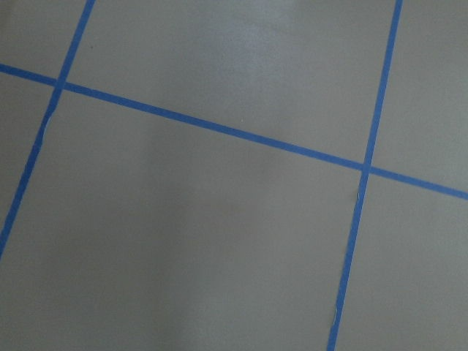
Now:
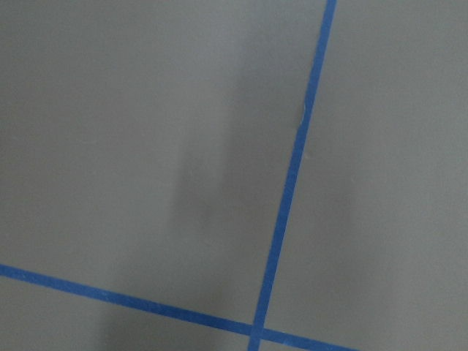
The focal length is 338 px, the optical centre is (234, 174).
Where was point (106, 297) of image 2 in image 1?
out of view
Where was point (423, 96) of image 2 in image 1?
[422, 298]
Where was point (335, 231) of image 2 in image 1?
out of view
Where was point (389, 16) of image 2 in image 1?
[398, 233]
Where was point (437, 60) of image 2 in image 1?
[432, 268]
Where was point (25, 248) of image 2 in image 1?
out of view
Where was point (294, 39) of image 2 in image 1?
[327, 252]
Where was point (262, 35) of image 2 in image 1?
[303, 248]
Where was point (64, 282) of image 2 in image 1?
out of view
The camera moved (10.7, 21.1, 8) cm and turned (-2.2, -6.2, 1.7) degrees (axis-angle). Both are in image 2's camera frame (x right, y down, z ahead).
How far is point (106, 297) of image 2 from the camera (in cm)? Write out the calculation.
In image 1: out of view, so can't triangulate
Depth by eye ≈ 30.8 cm
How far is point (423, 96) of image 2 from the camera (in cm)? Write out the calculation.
In image 1: (422, 298)
Lens distortion: small
Corrected for the turn = (422, 298) rotated by (2.2, 6.2, -1.7) degrees = (474, 285)
Shift in y = 285 - 96 = 189 px
Pixels from centre = 285 - 174 = 111 px
Depth = (focal length × move down - pixels from centre × move ahead) / shift = (338 × 21.1 - 111 × 8) / 189 = (7131.8 - 888) / 189 = 6243.8 / 189 = 33.0 cm
